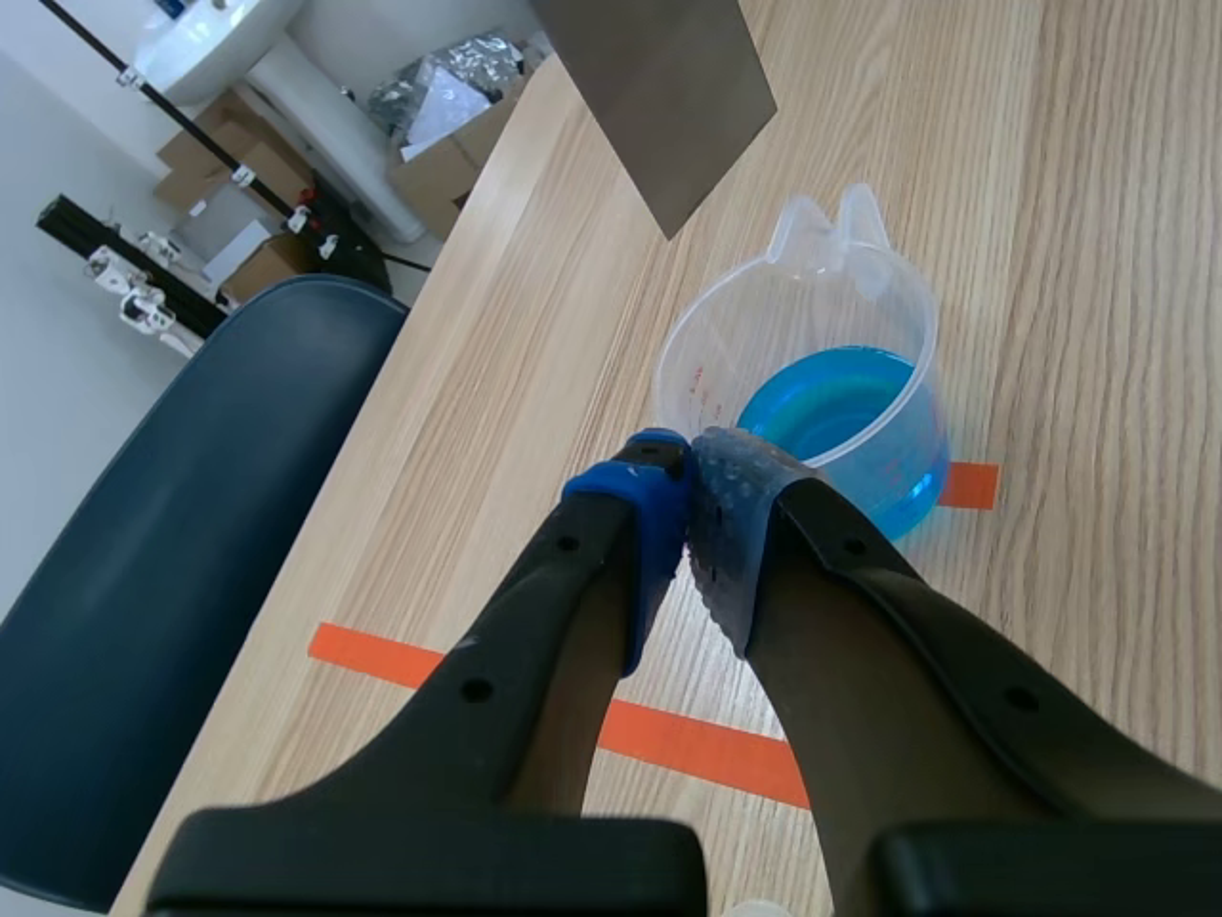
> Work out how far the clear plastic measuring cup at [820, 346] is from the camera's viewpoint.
Roughly 29.1 centimeters from the viewpoint.
